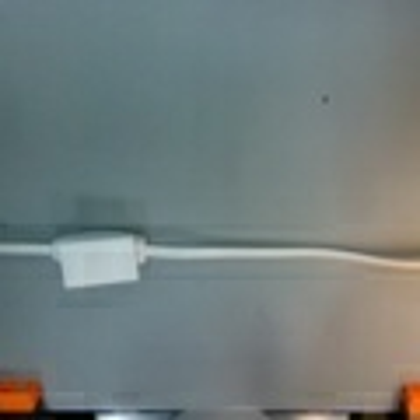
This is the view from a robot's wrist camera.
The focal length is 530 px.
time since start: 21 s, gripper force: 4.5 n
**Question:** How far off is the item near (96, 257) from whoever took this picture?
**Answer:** 31.9 cm.

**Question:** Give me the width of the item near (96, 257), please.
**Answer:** 3.4 cm.

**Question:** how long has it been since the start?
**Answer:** 21 seconds

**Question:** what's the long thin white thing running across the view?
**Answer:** it's a white cable with a boxy piece attached to it.

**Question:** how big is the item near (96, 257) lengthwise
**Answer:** 5.0 cm.

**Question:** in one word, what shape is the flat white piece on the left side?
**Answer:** rectangular

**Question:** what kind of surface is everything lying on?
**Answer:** a plain grey surface

